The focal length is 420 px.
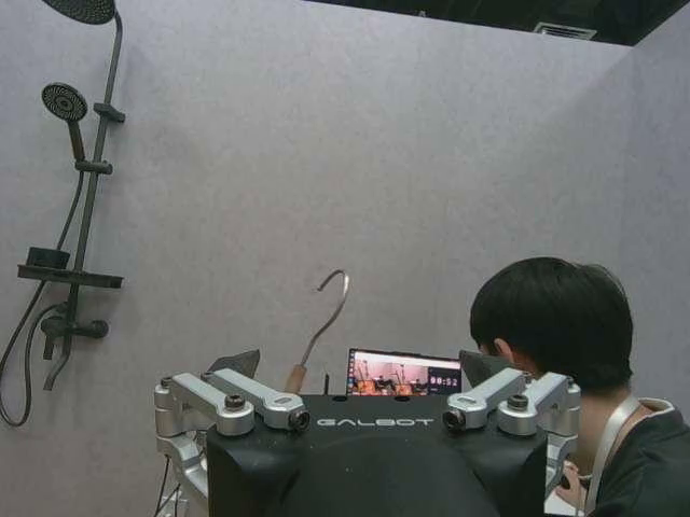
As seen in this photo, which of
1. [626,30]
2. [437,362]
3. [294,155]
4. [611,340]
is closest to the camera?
[611,340]

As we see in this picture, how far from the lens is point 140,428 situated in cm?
137.1

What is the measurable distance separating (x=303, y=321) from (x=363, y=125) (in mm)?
711

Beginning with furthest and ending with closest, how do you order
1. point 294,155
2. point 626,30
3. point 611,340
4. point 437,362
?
point 626,30 > point 294,155 > point 437,362 > point 611,340

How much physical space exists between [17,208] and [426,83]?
146.5cm

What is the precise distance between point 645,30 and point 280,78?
3.47 metres

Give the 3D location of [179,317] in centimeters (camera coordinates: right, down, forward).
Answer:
(-53.7, 18.5, 140.3)

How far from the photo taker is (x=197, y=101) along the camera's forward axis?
1459 mm

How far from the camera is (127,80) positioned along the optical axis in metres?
1.46

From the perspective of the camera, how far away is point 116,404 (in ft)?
4.50

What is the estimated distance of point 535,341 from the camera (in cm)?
54.3

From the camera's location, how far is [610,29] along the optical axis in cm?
357.4

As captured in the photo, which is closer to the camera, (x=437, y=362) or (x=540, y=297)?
(x=540, y=297)

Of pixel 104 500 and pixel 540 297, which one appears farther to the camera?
pixel 104 500

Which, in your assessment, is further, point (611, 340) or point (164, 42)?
point (164, 42)

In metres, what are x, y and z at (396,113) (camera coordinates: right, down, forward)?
(0.195, -0.522, 1.485)

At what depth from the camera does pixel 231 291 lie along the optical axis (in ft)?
4.65

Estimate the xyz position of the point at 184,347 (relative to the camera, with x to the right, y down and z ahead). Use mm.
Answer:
(-517, 285, 1397)

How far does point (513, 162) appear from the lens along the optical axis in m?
1.49

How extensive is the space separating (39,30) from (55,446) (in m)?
1.41

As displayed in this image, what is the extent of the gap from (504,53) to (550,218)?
2.036 feet

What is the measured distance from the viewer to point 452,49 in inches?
59.50

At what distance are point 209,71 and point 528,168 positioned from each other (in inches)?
46.20
